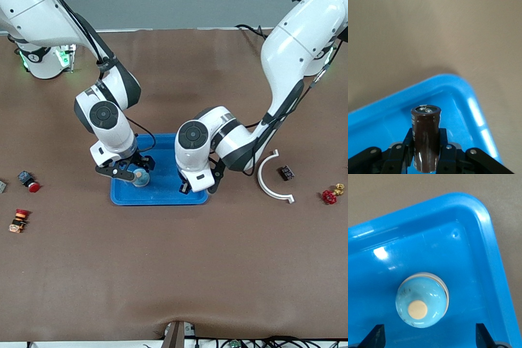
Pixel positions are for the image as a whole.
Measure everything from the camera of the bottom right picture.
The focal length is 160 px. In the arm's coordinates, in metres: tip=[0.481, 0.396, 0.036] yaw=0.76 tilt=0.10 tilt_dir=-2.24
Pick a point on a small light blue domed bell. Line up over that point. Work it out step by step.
Small light blue domed bell: at (422, 300)
Where the gripper would land: (430, 326)
Offset right in the image ≈ -0.007 m
Offset up in the image ≈ 0.029 m
Image right, in the arm's axes = (cos(yaw), sin(yaw)) = (cos(0.76), sin(0.76)) = (0.725, 0.689)
Image up, in the arm's axes = (-sin(yaw), cos(yaw)) = (-0.689, 0.725)
Move = offset right × image right + offset up × image up = -0.007 × (0.725, 0.689) + 0.029 × (-0.689, 0.725) = (-0.025, 0.016) m
Target = tip + move = (0.481, 0.396) + (-0.025, 0.016) = (0.456, 0.412) m
Length of the move = √((-0.025)² + 0.016²) = 0.030 m
Lined up already (within 0.02 m)? 0.030 ≥ 0.02, so no
